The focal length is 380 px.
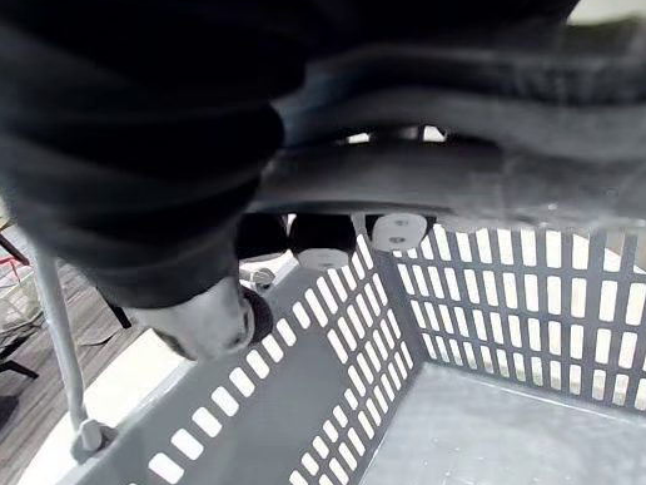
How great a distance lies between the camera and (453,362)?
0.329 metres

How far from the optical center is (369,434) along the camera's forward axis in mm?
288

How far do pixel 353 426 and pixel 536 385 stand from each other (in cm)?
14.6

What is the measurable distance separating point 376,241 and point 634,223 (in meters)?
0.054

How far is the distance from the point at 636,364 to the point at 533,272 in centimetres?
8.7

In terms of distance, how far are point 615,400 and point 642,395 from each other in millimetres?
18

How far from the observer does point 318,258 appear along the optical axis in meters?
0.104

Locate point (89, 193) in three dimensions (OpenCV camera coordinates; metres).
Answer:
(-0.033, -0.007, 0.055)

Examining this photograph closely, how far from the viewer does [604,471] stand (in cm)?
23.2

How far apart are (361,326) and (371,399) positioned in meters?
0.061

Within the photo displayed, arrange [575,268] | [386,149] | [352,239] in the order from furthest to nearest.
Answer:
1. [575,268]
2. [352,239]
3. [386,149]

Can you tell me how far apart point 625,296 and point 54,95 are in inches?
10.75

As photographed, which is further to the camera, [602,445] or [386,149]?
[602,445]

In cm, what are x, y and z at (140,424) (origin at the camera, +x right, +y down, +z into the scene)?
(-7.5, 7.5, 15.4)

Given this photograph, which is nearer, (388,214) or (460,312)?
(388,214)

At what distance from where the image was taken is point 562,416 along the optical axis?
0.270 metres

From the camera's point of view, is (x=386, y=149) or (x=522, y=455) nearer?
(x=386, y=149)

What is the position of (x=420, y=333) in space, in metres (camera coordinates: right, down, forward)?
(0.086, 0.081, 0.330)

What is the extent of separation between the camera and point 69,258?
0.066 m

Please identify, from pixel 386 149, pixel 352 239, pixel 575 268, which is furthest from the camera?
pixel 575 268

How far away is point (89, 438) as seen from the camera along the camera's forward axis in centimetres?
14.4

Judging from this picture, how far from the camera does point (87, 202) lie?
0.183ft

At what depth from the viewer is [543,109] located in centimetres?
6.2
